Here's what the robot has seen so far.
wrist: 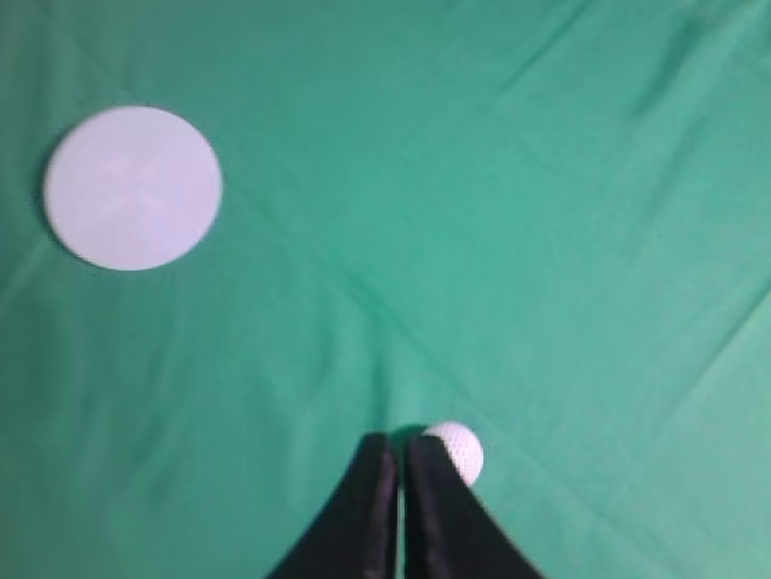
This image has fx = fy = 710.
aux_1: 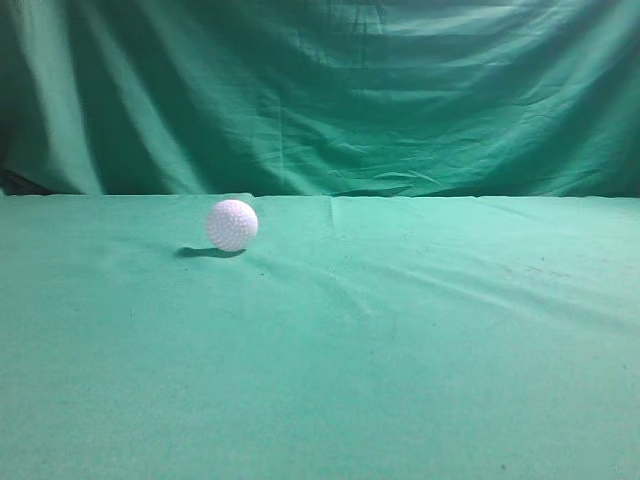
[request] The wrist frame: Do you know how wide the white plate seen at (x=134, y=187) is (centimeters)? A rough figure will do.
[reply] Close to 13 cm.
